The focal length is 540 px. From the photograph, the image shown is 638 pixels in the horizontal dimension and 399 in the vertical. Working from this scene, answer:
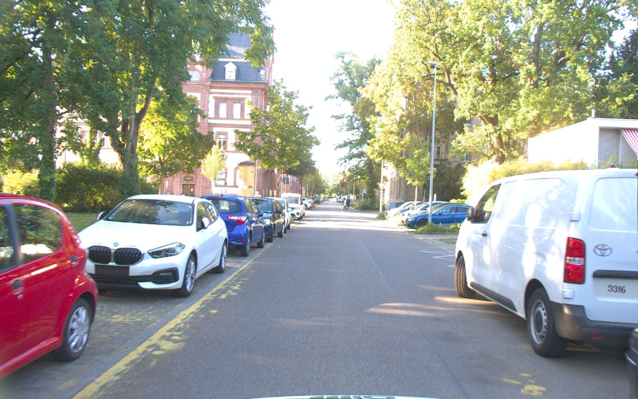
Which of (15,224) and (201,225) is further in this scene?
(201,225)

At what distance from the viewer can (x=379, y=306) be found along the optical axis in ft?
25.9

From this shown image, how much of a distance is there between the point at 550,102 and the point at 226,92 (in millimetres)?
42023

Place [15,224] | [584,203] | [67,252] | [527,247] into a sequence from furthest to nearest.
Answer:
[527,247] > [584,203] > [67,252] > [15,224]

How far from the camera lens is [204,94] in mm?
69637

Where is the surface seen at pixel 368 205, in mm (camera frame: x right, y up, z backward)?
(6271, -1265, -75481)

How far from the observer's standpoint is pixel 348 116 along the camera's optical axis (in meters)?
78.6

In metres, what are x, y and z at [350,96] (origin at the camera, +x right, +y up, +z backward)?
(3.52, 12.73, -72.19)

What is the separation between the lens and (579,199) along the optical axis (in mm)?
5122

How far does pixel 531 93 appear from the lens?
40075mm

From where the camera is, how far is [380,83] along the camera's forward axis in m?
59.6

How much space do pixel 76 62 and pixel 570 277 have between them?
1308cm

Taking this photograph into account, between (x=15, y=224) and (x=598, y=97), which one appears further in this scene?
(x=598, y=97)

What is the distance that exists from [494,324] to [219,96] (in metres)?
66.8

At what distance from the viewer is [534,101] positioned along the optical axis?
4075cm

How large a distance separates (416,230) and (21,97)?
59.7 ft

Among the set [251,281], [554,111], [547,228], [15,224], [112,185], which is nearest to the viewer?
[15,224]

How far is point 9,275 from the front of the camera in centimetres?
379

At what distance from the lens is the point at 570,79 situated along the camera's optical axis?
131ft

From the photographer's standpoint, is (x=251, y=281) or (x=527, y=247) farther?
(x=251, y=281)

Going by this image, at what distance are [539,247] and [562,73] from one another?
40064mm

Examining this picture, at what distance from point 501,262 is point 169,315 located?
170 inches

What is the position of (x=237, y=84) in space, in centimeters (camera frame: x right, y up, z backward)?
(-1130, 1381, -6957)
